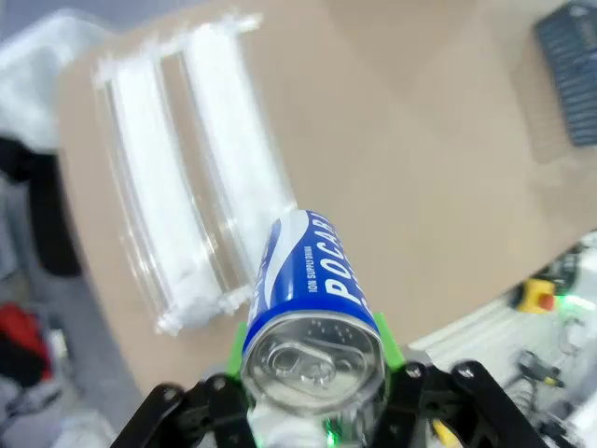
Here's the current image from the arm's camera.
The z-distance from the camera to the slim blue-and-white drink can @ x=312, y=318 is 10.7 cm.
A string stretched from the point at x=116, y=350 to the slim blue-and-white drink can @ x=312, y=318 would measure 151.7 cm.
The distance from the point at x=54, y=365 to the point at x=154, y=409 is 153.1 cm.
The point at x=116, y=350 and the point at x=576, y=216 differ in depth, and the closer of them is the point at x=576, y=216.
The estimated distance from the point at x=482, y=206 to the point at x=531, y=167 is 14.5 cm.
